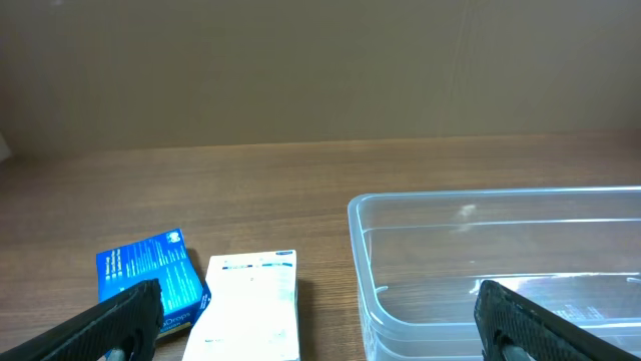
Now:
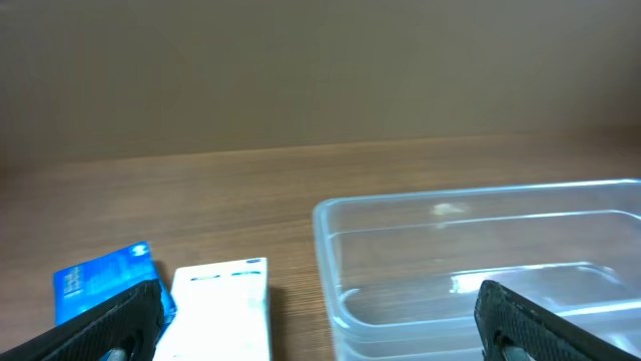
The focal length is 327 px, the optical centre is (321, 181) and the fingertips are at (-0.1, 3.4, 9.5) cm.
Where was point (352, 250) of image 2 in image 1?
[384, 247]
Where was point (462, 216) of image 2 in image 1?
[496, 217]
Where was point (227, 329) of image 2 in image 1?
[258, 318]
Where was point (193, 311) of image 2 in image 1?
[225, 299]
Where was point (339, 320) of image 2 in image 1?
[374, 316]
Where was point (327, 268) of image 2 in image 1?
[360, 263]
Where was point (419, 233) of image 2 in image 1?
[451, 232]
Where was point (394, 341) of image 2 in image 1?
[430, 341]
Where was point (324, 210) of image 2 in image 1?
[357, 205]
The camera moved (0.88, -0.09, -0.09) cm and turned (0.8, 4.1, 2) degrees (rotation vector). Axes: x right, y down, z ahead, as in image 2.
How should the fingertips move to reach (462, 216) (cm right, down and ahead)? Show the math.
In image 1: (496, 217)
Lens distortion: small
Without the rotation = (496, 217) rotated by (-0.8, -4.1, -2) degrees = (468, 215)
Parallax in x = 468 - 462 = 6 px, too small to triangulate
Estimated depth ≈ 31.5 cm
Right of the camera = (x - centre x) · depth / focal length = (462 - 321) · 31.5 / 327 = 13.6 cm
Down from the camera = (y - centre y) · depth / focal length = (216 - 181) · 31.5 / 327 = 3.4 cm
Offset = (right, down, depth) - fingertips = (13.6, 3.4, 31.5) - (-0.1, 3.4, 9.5) = (13.7, 0.0, 22.0) cm
Is that point where the fingertips would close? no
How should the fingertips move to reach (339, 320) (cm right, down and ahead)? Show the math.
In image 1: (374, 316)
Lens distortion: small, but there's too little parallax to triangulate reliably
Estimated depth ≈ 17.8 cm
Right of the camera = (x - centre x) · depth / focal length = (339 - 321) · 17.8 / 327 = 1.0 cm
Down from the camera = (y - centre y) · depth / focal length = (320 - 181) · 17.8 / 327 = 7.6 cm
Offset = (right, down, depth) - fingertips = (1.0, 7.6, 17.8) - (-0.1, 3.4, 9.5) = (1.1, 4.2, 8.3) cm
Is that point where the fingertips would close? no
